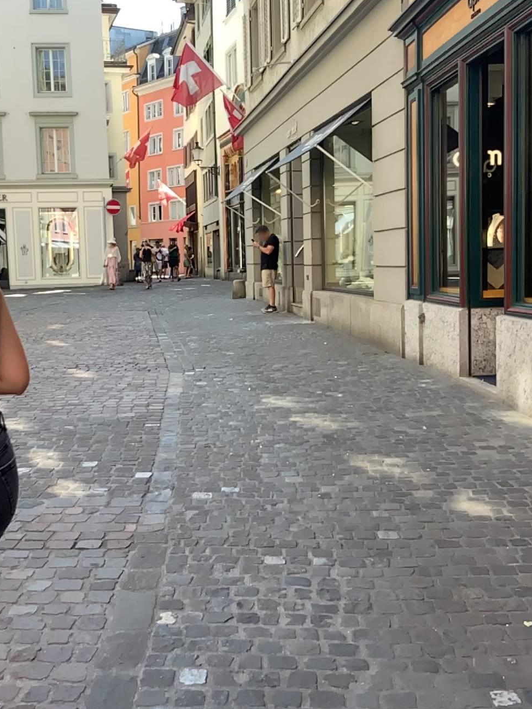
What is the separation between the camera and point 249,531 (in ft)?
12.9

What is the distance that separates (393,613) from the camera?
10.1ft

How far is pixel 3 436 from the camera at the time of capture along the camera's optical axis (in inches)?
74.4

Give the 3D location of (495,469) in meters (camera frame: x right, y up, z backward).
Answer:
(1.23, -0.61, -4.79)

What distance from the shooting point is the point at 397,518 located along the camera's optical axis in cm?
408

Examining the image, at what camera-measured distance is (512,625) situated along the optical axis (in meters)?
2.97

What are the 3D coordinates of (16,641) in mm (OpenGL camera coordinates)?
(-819, -940, -2863)

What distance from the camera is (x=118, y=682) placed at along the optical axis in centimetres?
261

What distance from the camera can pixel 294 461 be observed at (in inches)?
198

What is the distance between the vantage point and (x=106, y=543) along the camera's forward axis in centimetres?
379

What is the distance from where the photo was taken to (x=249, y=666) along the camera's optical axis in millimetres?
2714
